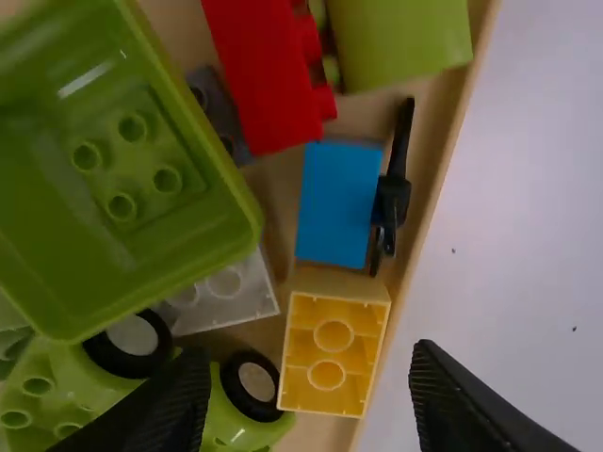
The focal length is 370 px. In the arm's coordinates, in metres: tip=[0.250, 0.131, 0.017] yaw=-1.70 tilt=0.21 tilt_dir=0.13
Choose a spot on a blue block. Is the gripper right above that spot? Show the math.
Blue block: pixel (340, 202)
Where the gripper would land: (315, 316)
Offset right in the image ≈ 0.007 m
Offset up in the image ≈ 0.040 m
Image right, in the arm's axes = (cos(yaw), sin(yaw)) = (cos(-1.70), sin(-1.70)) = (-0.129, -0.992)
Image up, in the arm's axes = (-sin(yaw), cos(yaw)) = (0.992, -0.129)
Move = offset right × image right + offset up × image up = 0.007 × (-0.129, -0.992) + 0.040 × (0.992, -0.129) = (0.039, -0.012) m
New position = tip + move = (0.250, 0.131) + (0.039, -0.012) = (0.289, 0.119) m
Length of the move = √(0.039² + (-0.012)²) = 0.041 m
Lined up (within 0.02 m)? 0.041 ≥ 0.02, so no
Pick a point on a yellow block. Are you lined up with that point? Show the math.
Yellow block: pixel (334, 357)
Where the gripper would land: (315, 316)
Offset right in the image ≈ 0.007 m
Offset up in the image ≈ -0.015 m
Image right, in the arm's axes = (cos(yaw), sin(yaw)) = (cos(-1.70), sin(-1.70)) = (-0.129, -0.992)
Image up, in the arm's axes = (-sin(yaw), cos(yaw)) = (0.992, -0.129)
Move = offset right × image right + offset up × image up = 0.007 × (-0.129, -0.992) + (-0.015) × (0.992, -0.129) = (-0.016, -0.005) m
New position = tip + move = (0.250, 0.131) + (-0.016, -0.005) = (0.234, 0.126) m
Length of the move = √((-0.016)² + (-0.005)²) = 0.017 m
Lined up (within 0.02 m)? 0.017 < 0.02, so yes
